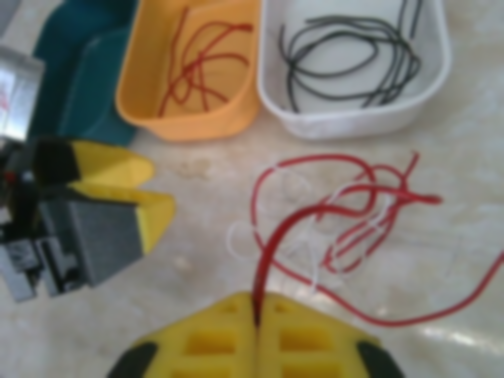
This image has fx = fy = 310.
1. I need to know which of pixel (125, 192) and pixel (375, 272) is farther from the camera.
The more distant is pixel (375, 272).
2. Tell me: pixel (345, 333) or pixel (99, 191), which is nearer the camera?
Pixel (345, 333), it seems.
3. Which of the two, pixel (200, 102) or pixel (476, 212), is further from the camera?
Pixel (200, 102).
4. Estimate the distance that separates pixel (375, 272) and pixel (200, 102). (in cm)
My estimate is 27.7 centimetres.
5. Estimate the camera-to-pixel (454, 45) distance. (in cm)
Approximately 31.7 centimetres.
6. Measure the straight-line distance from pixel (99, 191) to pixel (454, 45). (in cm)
About 36.1 centimetres.
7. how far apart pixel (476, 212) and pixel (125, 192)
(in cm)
It's about 27.9 centimetres.
